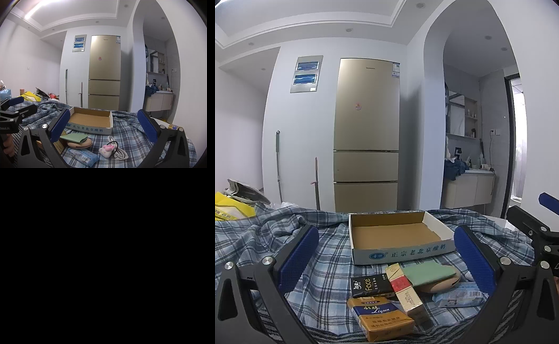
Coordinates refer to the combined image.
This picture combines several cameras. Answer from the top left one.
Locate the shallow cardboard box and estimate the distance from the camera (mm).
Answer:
[90, 121], 386 mm

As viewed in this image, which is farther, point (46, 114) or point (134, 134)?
point (46, 114)

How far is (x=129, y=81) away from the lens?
5.182 feet

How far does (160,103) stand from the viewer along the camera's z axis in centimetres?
130.1

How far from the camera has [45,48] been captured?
225.7cm

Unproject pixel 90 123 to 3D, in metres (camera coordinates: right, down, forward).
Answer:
(-0.065, 0.188, 0.367)

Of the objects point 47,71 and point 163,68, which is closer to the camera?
point 163,68

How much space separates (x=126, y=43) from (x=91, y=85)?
1.368 metres

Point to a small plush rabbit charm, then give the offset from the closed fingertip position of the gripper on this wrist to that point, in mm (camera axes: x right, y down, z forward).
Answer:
(107, 150), offset (10, 144, 39)

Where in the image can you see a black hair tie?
(114, 147)

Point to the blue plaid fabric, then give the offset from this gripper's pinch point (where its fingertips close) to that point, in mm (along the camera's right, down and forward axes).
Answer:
(129, 130), offset (117, 163, 173)

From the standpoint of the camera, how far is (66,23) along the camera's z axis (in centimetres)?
147.5

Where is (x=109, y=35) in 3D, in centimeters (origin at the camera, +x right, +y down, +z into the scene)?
(11.7, -91.7, 122.1)

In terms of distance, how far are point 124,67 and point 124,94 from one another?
616mm

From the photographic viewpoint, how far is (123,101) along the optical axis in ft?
5.748

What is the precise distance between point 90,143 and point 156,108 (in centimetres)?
164.6

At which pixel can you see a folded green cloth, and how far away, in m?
(74, 137), 0.209 m

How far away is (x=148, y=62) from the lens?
5.443ft

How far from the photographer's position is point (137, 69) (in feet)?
4.285

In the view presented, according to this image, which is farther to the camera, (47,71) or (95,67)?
(47,71)

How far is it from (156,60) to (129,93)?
1.175 m

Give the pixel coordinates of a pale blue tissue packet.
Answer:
[83,157]

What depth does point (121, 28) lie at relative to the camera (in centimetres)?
168.4
